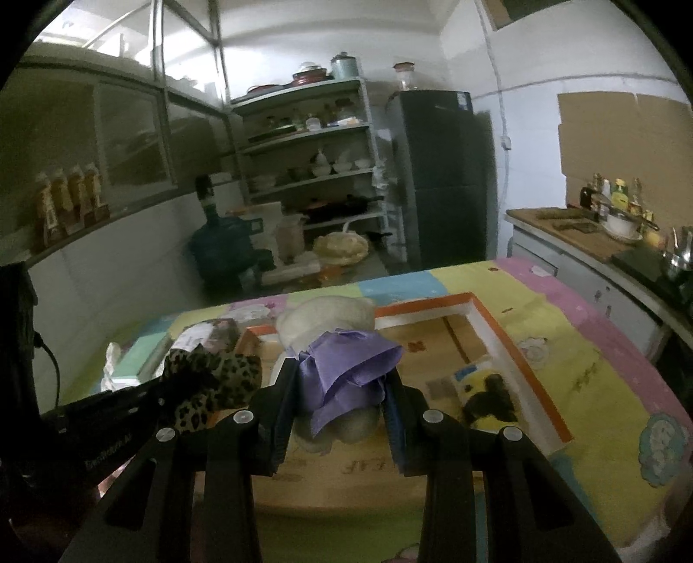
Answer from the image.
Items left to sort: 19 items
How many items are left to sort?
There are 19 items left to sort.
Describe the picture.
A gripper holds a purple cloth by a white plush toy over a shallow box on a colorful table, with a kitchen behind.
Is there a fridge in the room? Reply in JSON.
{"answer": "yes"}
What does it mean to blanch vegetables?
Boil briefly, then cool in ice water
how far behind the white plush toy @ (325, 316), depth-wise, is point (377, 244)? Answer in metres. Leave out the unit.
1.89
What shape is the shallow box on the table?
Rectangular
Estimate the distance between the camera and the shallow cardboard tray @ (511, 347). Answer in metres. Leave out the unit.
0.22
